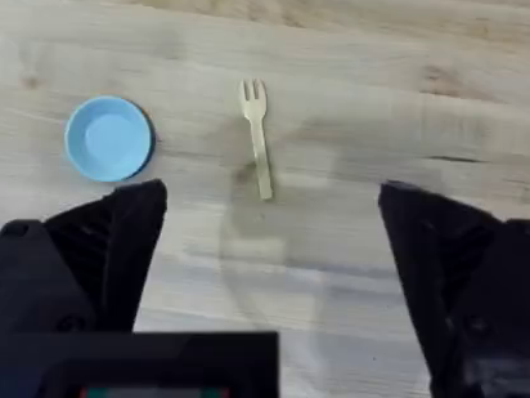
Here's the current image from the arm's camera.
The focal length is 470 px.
Operator: Give me the depth of the fork. (Unit: meters)
Robot: 0.439
Operator: Ignore everything else; how wide is the light blue plate at (108, 133) in meters?
Robot: 0.079
Operator: How far from the camera would you say the light blue plate at (108, 133) is in meters?
Robot: 0.437
Operator: Give the 3D distance separating the fork at (252, 88) and the light blue plate at (108, 133). (Unit: meters)
Robot: 0.140
